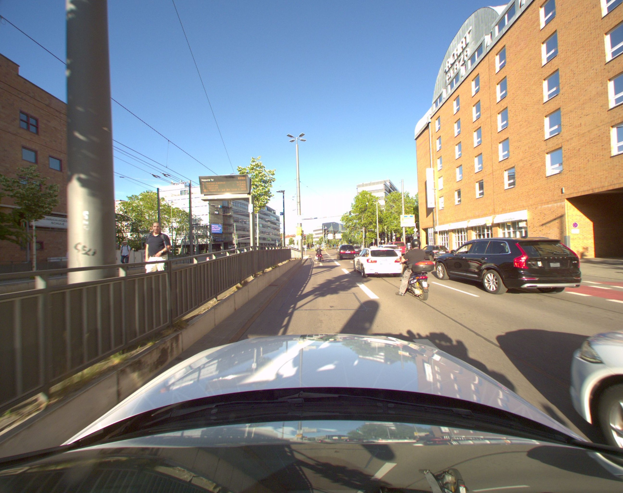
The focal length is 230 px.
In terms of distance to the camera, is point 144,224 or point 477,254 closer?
point 477,254

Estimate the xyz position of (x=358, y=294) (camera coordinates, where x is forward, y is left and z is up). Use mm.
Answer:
(7415, -1339, -1533)

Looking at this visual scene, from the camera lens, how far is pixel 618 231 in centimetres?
1622

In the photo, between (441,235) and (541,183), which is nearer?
(541,183)

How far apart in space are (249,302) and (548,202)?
22969 millimetres

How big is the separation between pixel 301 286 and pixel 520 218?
2103cm

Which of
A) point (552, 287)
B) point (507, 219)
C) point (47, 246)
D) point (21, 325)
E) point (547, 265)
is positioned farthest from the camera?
point (47, 246)

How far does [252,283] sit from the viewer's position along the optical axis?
6.54 m

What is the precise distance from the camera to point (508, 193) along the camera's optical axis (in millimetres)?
21224

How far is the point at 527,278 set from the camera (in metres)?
6.25

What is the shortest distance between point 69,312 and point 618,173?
75.7ft

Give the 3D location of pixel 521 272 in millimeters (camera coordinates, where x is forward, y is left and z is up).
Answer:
(6330, -5597, -719)

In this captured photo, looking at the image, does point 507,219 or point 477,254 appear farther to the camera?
point 507,219

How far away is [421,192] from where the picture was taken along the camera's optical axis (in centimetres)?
3908

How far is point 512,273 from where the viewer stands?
6.56 metres

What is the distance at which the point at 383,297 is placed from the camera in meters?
6.89

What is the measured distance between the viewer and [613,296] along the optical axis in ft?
22.0

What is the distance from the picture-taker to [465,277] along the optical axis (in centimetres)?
860

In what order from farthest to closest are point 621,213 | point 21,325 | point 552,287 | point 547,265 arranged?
point 621,213, point 552,287, point 547,265, point 21,325

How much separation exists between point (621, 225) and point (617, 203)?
1.57 m

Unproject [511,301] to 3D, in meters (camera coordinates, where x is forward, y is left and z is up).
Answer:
(6.24, -5.23, -1.48)

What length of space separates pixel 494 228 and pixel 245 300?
26117mm

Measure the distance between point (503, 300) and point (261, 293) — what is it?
22.4ft
